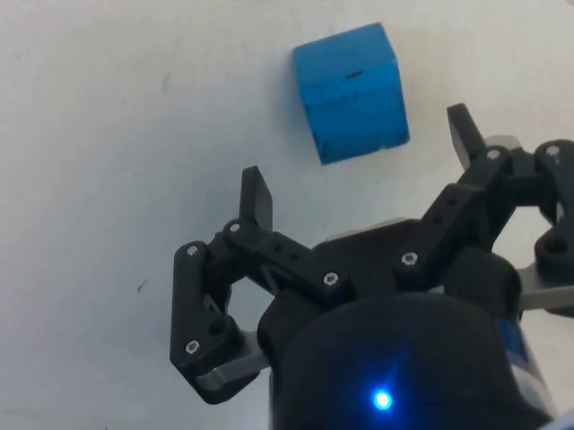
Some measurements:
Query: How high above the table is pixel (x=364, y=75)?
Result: 2.1 inches
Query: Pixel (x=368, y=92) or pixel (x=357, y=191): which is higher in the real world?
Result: pixel (x=368, y=92)
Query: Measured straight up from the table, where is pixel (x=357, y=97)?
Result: 2.1 inches
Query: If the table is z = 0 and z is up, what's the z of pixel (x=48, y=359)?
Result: 0.0 inches
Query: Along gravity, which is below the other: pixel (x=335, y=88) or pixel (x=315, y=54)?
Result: pixel (x=315, y=54)
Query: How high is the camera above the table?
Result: 11.9 inches
